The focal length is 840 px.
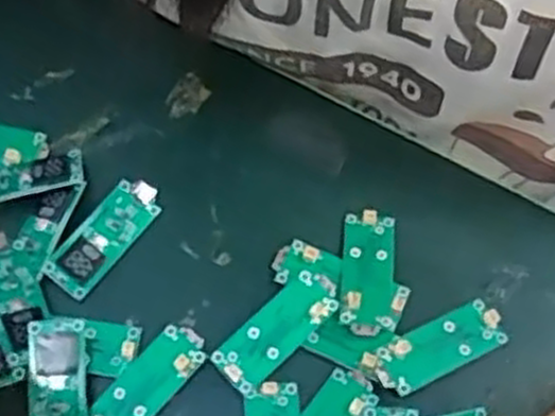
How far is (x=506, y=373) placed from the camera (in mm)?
303

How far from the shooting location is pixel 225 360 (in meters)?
0.300

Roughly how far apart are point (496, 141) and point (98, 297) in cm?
18.0

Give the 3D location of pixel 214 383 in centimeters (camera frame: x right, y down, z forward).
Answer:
(-2.2, 6.3, 30.1)

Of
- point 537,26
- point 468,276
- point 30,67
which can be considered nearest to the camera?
point 537,26

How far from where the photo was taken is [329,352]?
0.305 metres

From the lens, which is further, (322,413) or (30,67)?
(30,67)

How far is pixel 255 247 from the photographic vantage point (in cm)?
32.6

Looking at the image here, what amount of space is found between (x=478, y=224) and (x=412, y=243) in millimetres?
31

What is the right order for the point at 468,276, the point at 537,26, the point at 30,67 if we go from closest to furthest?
the point at 537,26
the point at 468,276
the point at 30,67

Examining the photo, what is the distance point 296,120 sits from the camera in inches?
13.89

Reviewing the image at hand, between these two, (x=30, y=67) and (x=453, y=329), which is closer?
(x=453, y=329)

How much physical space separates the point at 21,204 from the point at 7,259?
0.026 metres

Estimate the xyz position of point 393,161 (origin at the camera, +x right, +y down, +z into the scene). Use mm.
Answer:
(47, -19, 345)

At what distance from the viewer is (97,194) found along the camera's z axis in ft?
1.091

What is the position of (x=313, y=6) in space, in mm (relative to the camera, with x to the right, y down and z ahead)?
(13, -73, 308)

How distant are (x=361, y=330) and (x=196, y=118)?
115 mm

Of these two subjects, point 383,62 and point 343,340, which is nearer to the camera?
point 343,340

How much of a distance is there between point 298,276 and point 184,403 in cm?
6.2

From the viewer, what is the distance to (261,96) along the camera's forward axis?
1.174ft

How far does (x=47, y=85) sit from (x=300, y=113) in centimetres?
10.9

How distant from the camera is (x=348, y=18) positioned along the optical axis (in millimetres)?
311

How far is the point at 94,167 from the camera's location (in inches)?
13.39
